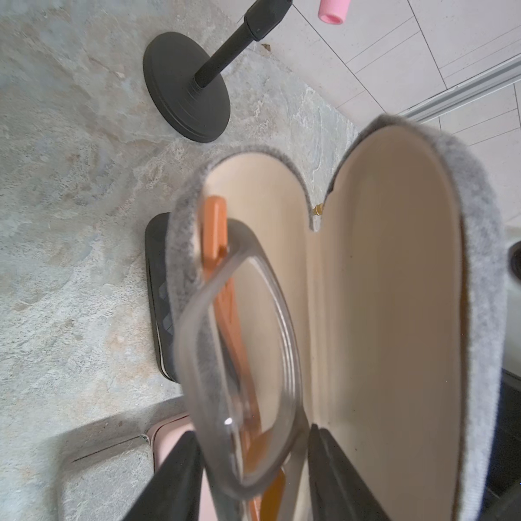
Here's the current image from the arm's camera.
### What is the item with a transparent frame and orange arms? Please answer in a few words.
A pair of eyeglasses

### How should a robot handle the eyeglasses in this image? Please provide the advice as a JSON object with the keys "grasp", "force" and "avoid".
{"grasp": "hold by the frame", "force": "gentle", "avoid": "touching or scratching the lenses and bending the temples"}

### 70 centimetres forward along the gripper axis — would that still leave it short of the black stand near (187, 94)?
No

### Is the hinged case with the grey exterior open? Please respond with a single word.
Yes

